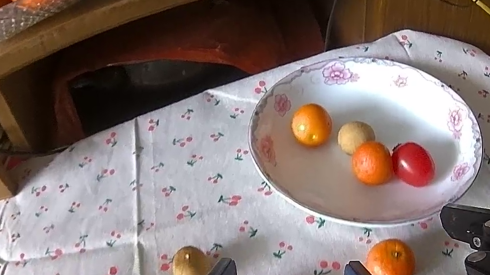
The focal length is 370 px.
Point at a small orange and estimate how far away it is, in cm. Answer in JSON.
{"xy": [311, 124], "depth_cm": 28.7}
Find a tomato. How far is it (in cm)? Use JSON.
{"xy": [414, 167], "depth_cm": 25.7}
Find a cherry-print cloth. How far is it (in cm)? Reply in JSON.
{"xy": [104, 214], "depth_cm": 28.4}
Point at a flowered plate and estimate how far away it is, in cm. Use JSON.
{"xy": [406, 104], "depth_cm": 32.4}
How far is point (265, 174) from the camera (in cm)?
25.5
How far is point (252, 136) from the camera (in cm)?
28.1
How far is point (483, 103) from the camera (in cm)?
33.2
